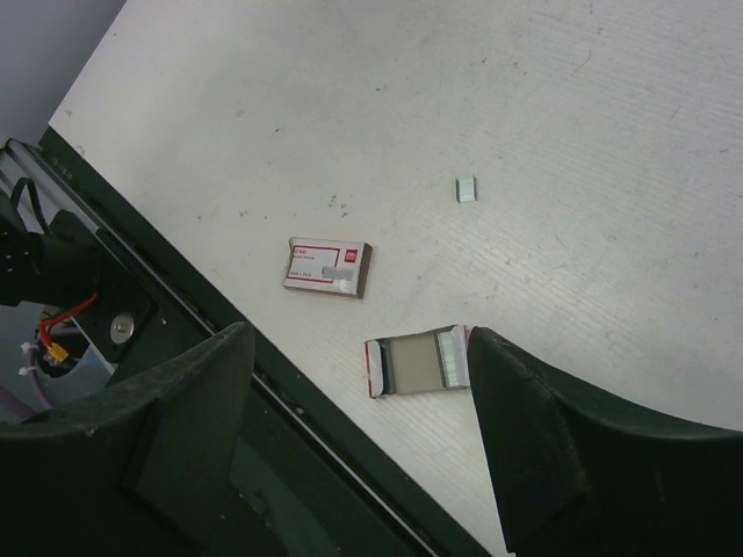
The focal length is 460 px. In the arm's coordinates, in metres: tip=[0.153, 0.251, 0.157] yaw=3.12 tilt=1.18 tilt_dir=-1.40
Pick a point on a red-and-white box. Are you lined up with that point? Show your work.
Red-and-white box: at (323, 266)
Going straight down, the gripper lands at: (470, 368)
Error right in the image ≈ -0.102 m
Error up in the image ≈ 0.076 m
Image right, in the arm's axes = (cos(yaw), sin(yaw)) = (cos(3.12), sin(3.12)) = (-1.000, 0.022)
Image up, in the arm's axes = (-sin(yaw), cos(yaw)) = (-0.022, -1.000)
Move = error right · image right + error up · image up = -0.102 · (-1.000, 0.022) + 0.076 · (-0.022, -1.000) = (0.100, -0.078) m
Goal = tip + move = (0.153, 0.251) + (0.100, -0.078) = (0.253, 0.173) m
Distance to move = √(0.100² + (-0.078)²) = 0.127 m
Lined up (within 0.02 m)? 0.127 ≥ 0.02, so no
